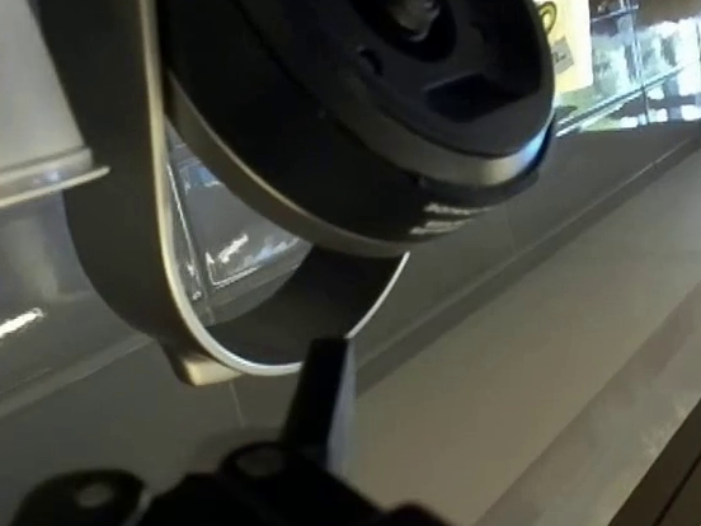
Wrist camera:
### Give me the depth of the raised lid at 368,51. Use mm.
200

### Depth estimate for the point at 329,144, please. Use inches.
7.5

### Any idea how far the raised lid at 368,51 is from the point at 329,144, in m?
0.024

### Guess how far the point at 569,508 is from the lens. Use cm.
46.5

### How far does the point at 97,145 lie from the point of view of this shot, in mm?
210

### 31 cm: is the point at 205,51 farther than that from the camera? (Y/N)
N.

